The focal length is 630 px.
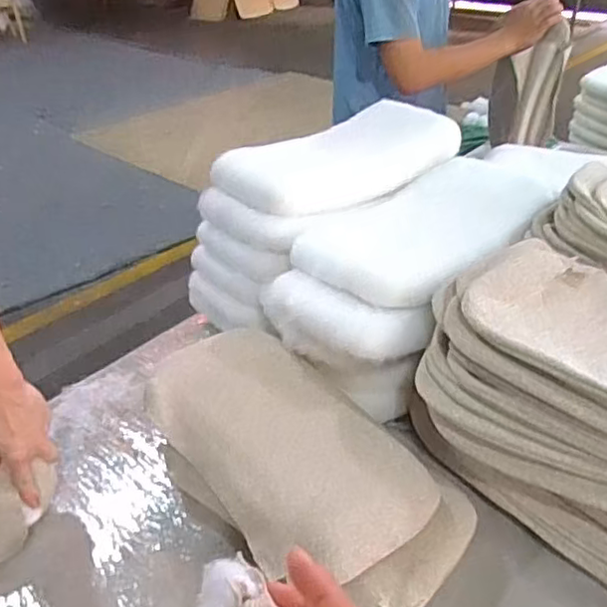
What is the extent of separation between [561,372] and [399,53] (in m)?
0.969

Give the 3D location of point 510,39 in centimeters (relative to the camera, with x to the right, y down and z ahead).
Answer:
(47.7, -60.8, 145.6)

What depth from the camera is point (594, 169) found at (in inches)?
40.39

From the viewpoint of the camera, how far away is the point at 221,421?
0.865m

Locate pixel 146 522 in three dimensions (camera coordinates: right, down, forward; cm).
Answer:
(-22.2, 31.0, 89.5)

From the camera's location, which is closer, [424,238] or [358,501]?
[358,501]

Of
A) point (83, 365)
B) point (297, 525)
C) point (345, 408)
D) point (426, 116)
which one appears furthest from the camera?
point (83, 365)

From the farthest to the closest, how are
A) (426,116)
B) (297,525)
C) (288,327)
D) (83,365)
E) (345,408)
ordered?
(83,365), (426,116), (288,327), (345,408), (297,525)

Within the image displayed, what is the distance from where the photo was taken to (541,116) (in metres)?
1.520

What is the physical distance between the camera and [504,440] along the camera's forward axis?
2.447ft

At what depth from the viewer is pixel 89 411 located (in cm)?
105.8

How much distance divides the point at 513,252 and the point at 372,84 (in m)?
0.792

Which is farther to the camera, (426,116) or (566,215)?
(426,116)

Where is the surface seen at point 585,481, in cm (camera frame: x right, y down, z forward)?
(30.7, 19.3, 68.9)

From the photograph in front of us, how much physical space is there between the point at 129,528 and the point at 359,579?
13.78 inches

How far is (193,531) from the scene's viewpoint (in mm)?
873

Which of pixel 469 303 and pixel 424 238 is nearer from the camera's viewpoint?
pixel 469 303

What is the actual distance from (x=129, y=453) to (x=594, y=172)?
86.5cm

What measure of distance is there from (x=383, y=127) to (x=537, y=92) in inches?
18.92

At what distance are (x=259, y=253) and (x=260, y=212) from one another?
0.219 feet

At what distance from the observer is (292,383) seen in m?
0.920

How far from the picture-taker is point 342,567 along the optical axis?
68.6cm

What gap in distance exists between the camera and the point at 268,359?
958mm
